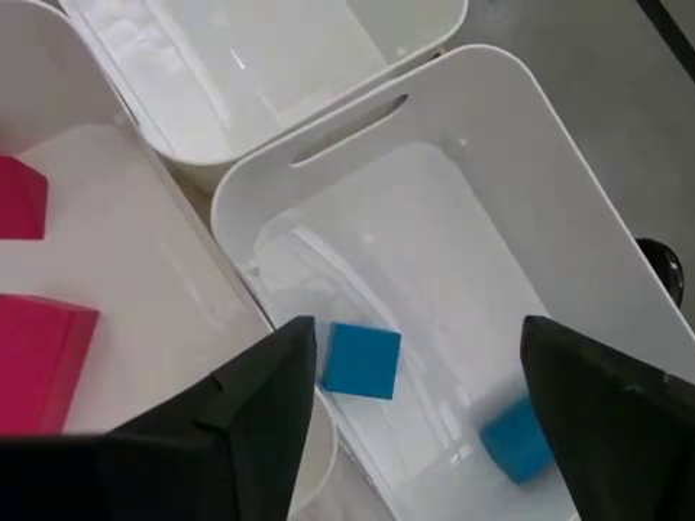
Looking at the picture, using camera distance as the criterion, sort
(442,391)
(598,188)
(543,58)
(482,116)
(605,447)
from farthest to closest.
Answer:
(543,58)
(442,391)
(482,116)
(598,188)
(605,447)

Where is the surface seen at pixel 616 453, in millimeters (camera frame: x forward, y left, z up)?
(68, -40, -29)

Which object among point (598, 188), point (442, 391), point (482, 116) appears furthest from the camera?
point (442, 391)

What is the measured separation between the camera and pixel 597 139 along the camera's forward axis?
1.278 meters

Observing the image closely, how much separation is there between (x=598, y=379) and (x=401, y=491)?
0.188 meters

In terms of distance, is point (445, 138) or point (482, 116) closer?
point (482, 116)

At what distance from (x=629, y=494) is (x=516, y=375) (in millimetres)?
193

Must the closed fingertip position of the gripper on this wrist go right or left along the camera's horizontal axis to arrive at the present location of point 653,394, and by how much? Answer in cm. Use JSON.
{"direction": "right", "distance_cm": 2.9}

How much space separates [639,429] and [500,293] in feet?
0.644

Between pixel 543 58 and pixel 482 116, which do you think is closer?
pixel 482 116

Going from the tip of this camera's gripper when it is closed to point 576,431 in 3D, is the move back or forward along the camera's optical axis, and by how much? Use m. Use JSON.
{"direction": "back", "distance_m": 0.031}

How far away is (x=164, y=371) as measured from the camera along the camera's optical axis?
224mm

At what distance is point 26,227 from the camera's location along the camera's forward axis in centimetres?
21.9

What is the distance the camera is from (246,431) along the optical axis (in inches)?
2.55

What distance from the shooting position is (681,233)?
4.213 feet

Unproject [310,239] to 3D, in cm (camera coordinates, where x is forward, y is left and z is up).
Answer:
(24.3, 1.9, 1.1)

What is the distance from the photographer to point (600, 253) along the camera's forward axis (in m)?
0.199

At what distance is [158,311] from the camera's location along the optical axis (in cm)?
22.7

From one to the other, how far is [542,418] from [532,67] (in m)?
1.401

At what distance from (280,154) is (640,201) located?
54.98 inches

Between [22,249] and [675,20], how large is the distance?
1.793m

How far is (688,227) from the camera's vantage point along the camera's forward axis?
129.1cm

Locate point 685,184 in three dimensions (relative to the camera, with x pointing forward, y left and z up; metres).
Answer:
(1.307, -0.980, 0.220)

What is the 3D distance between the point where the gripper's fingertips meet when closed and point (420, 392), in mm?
143

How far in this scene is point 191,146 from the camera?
9.51 inches

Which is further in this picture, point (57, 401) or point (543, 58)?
point (543, 58)

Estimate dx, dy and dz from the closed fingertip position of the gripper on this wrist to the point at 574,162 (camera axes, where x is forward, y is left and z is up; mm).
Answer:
(77, -76, 58)
